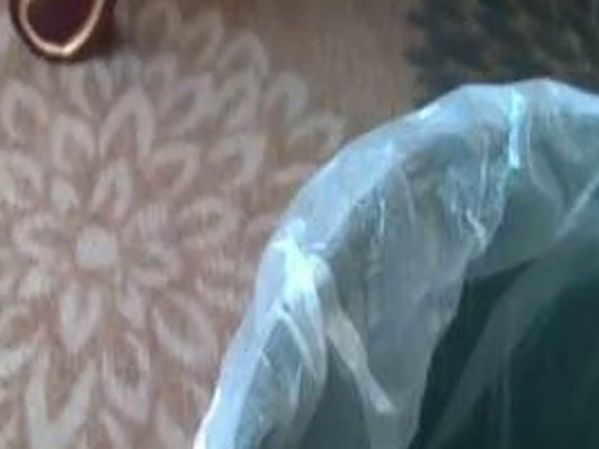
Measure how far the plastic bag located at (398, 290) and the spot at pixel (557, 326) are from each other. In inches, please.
2.4 in

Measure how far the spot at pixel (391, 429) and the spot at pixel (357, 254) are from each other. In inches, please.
1.6 in

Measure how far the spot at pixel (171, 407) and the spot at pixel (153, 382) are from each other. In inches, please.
0.7 in

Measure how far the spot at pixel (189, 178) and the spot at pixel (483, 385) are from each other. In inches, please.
14.0 in

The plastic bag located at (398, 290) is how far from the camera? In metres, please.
0.221 m

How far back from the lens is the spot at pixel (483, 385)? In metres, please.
0.252 m

